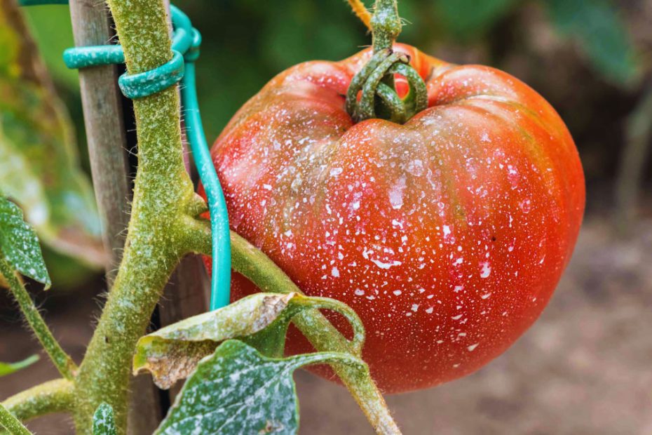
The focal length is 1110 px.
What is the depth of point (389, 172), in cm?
27.0
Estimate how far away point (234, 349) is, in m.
0.23
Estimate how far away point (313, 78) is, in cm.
31.9
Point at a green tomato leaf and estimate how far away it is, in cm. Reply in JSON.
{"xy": [228, 324], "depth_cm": 23.9}
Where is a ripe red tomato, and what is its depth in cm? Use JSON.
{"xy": [409, 210], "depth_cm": 26.7}
